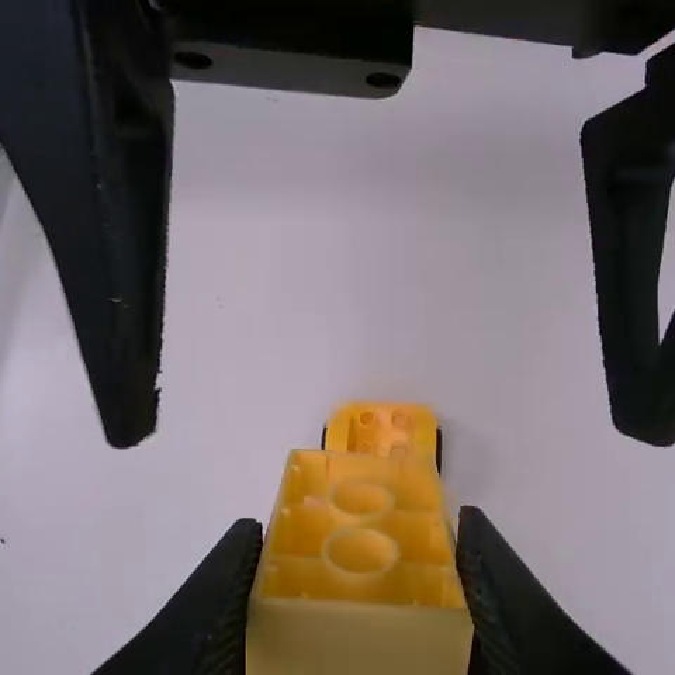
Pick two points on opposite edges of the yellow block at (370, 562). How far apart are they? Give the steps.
Actual size ≈ 2.9 cm
Opposite edges: (260, 562), (453, 562)
Apparent size = 453 - 260 = 193 px
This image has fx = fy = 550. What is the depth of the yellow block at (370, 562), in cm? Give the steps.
Distance from the camera = focal length × actual size / apparent size = 550 × 2.9 / 193 = 8.3 cm
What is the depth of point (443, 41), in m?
0.371
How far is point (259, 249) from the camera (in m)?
0.344
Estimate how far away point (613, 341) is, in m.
0.117
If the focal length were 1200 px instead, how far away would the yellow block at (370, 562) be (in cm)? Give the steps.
Distance from the camera = focal length × actual size / apparent size = 1200 × 2.9 / 193 = 18.0 cm
